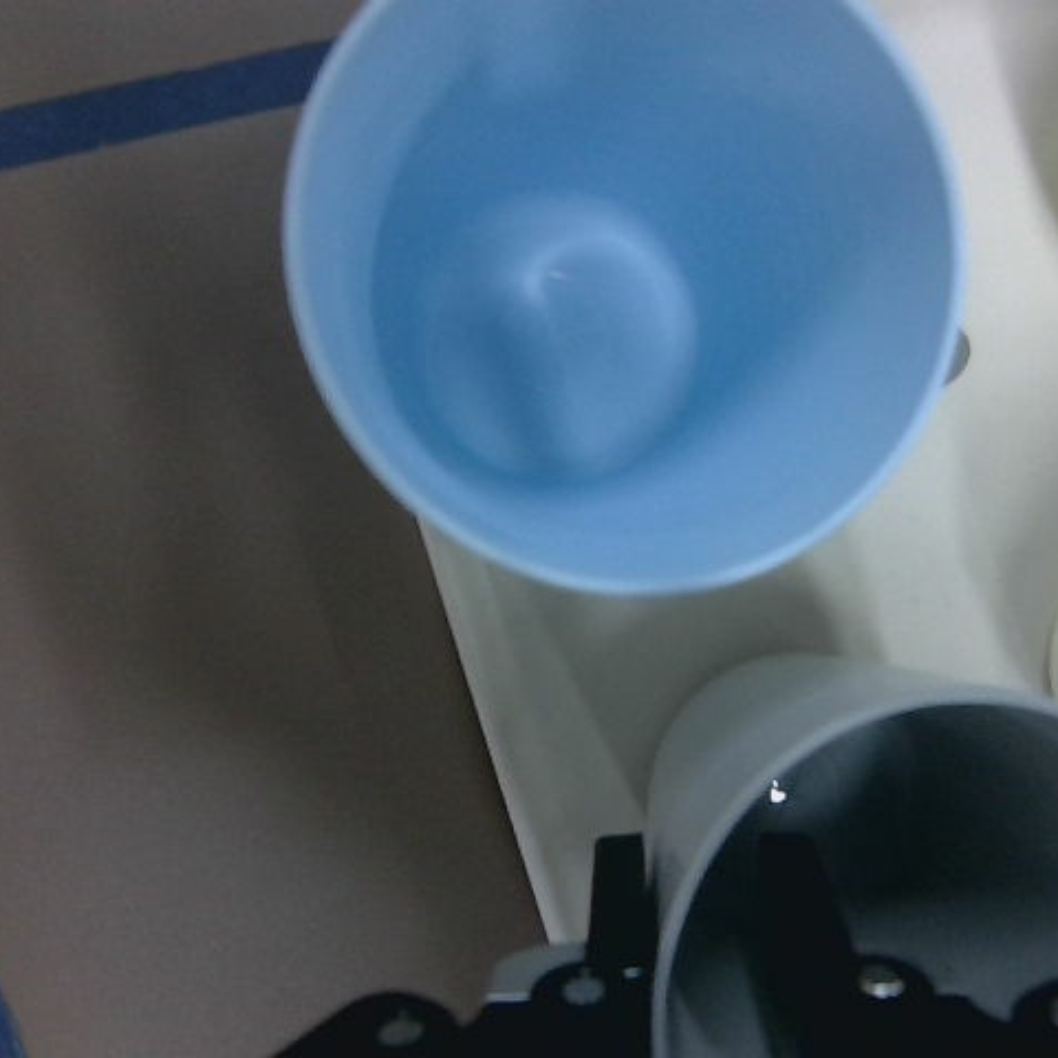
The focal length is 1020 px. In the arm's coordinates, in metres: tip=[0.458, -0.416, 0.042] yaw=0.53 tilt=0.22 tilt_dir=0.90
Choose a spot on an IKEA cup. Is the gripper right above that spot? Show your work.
IKEA cup: at (627, 252)
Going straight down, the gripper lands at: (705, 899)
Gap right in the picture ≈ -0.004 m
Gap up in the picture ≈ 0.108 m
Picture right, in the arm's axes = (cos(yaw), sin(yaw)) = (cos(0.53), sin(0.53)) = (0.863, 0.506)
Picture up, in the arm's axes = (-sin(yaw), cos(yaw)) = (-0.506, 0.863)
Move = gap right × picture right + gap up × picture up = -0.004 × (0.863, 0.506) + 0.108 × (-0.506, 0.863) = (-0.058, 0.091) m
Target = tip + move = (0.458, -0.416) + (-0.058, 0.091) = (0.400, -0.325) m
Distance to move = √((-0.058)² + 0.091²) = 0.108 m
Lined up (within 0.02 m)? 0.108 ≥ 0.02, so no
